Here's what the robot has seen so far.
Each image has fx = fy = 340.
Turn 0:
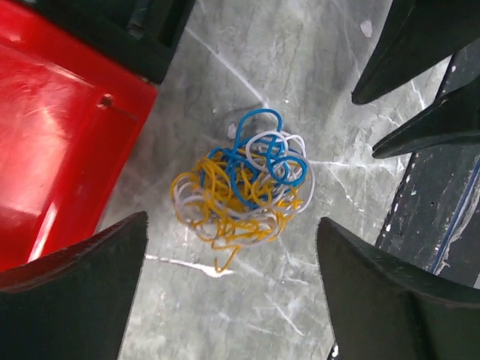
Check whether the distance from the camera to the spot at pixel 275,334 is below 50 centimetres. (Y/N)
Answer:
Y
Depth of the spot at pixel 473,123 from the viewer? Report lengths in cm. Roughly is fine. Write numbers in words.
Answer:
ten centimetres
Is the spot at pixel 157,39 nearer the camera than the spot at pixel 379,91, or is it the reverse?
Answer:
the spot at pixel 157,39
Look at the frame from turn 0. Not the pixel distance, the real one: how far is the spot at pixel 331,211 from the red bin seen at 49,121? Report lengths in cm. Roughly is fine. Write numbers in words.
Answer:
eighteen centimetres
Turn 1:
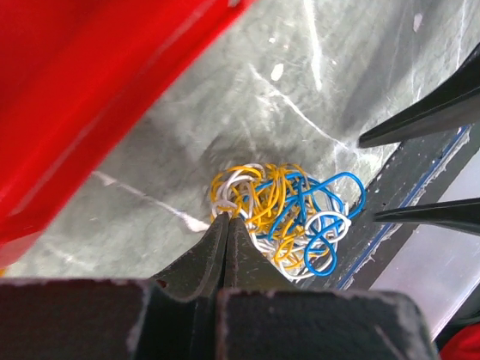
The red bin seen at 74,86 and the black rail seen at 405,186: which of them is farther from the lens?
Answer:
the black rail
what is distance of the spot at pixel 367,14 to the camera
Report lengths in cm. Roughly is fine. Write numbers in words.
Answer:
eighteen centimetres
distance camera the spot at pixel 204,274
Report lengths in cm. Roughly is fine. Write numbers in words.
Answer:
eight centimetres
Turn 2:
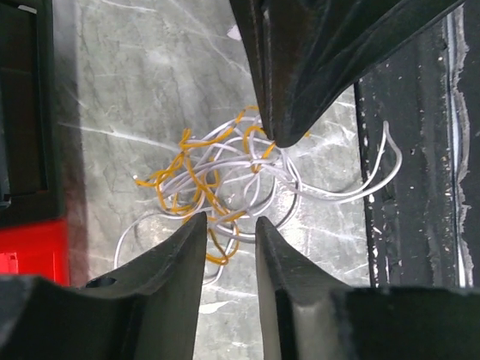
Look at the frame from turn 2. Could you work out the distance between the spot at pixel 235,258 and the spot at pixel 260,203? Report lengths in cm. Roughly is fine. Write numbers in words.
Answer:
four centimetres
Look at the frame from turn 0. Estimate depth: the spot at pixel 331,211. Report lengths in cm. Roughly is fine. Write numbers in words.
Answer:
twenty-three centimetres
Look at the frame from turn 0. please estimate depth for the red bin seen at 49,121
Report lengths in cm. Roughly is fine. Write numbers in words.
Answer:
sixteen centimetres
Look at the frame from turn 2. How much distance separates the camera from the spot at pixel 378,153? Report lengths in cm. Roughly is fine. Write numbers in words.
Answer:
twenty-two centimetres
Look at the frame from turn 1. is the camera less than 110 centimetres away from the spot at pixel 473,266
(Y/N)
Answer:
Y
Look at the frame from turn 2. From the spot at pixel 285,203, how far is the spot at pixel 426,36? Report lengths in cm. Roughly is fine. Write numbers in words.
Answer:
fourteen centimetres
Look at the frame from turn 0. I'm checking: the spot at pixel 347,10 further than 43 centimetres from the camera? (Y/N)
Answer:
N
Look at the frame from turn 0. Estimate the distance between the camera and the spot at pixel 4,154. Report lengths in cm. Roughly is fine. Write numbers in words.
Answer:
sixteen centimetres
